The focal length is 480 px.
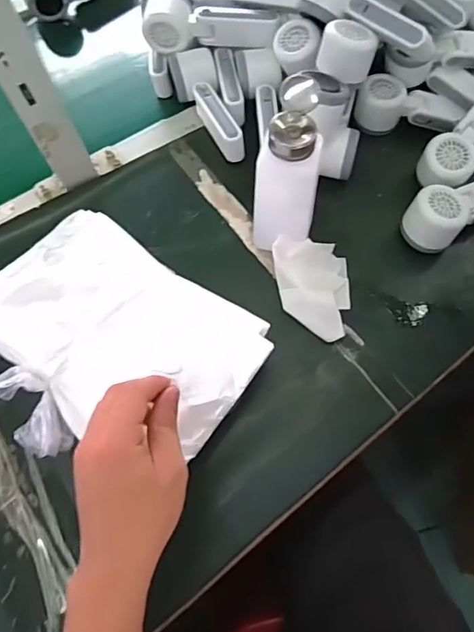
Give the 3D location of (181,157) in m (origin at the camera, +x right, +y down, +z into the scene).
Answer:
(-0.062, -0.195, 0.571)

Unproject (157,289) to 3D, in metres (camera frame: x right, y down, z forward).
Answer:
(-0.071, -0.030, 0.466)

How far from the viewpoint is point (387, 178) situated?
1.810 feet

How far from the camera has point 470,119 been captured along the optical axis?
0.513m

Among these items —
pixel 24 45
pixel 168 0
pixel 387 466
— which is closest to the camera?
pixel 24 45

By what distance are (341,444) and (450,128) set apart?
0.382m

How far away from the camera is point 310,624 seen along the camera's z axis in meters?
0.527

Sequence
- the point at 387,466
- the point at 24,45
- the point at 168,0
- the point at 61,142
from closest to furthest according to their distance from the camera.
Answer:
the point at 24,45 → the point at 61,142 → the point at 168,0 → the point at 387,466

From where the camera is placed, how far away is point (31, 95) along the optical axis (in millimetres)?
440

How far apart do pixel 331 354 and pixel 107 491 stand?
24.3cm

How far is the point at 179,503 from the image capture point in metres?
0.347

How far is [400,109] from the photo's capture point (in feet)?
1.772

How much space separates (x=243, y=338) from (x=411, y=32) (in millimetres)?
347

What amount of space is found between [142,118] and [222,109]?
142 millimetres

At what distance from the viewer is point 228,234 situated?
0.532 meters

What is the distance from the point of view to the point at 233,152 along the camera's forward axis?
0.553 m

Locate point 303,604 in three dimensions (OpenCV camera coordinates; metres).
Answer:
(0.075, 0.294, 0.535)

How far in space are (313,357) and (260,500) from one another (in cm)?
13.5

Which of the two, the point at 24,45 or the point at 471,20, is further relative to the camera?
the point at 471,20

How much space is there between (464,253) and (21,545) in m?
0.502

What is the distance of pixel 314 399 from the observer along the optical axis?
457 millimetres

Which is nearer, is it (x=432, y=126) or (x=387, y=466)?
(x=432, y=126)
